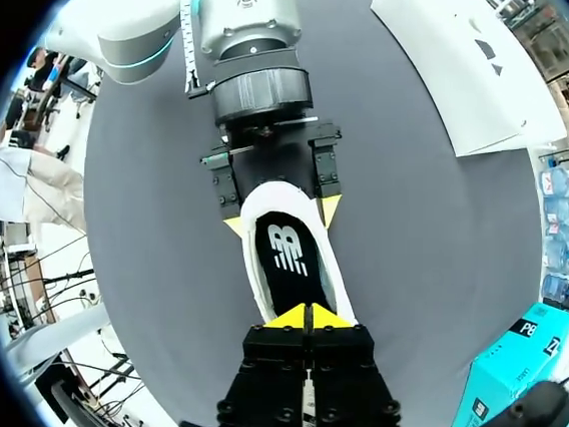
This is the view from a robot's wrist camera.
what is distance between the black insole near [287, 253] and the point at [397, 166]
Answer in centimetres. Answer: 17.9 cm
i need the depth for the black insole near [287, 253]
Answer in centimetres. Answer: 21.2 cm
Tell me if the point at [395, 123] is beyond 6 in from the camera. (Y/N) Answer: Y
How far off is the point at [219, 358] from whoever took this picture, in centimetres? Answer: 24.9 cm
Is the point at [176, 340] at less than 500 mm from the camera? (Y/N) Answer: Y
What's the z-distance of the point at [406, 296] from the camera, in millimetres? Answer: 233 mm
